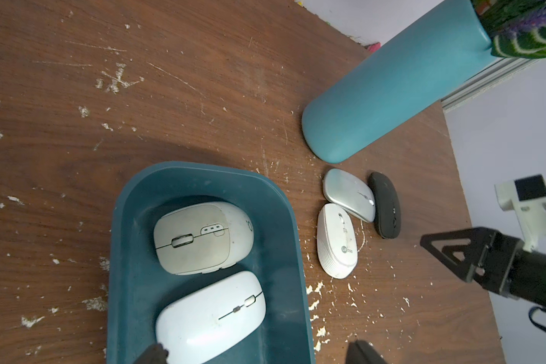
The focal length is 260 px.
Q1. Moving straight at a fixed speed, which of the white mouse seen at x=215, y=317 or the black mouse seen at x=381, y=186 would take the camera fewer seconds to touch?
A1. the white mouse

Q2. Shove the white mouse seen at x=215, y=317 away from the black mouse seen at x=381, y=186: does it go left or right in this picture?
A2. left

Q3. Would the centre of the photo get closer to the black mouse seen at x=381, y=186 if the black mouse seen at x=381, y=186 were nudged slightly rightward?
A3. no

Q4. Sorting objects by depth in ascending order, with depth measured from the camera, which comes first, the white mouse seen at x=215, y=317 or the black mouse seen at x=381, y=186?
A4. the white mouse

